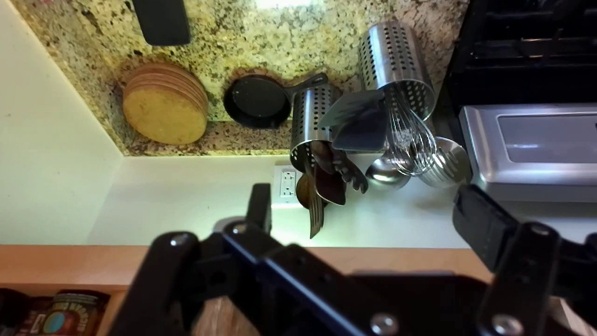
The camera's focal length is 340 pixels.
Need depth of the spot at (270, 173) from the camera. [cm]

80 cm.

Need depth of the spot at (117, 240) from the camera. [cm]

73 cm.

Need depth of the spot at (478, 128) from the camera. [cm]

63 cm.

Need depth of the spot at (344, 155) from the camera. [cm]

64 cm.

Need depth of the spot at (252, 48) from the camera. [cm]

72 cm.

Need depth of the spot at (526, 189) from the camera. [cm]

59 cm.

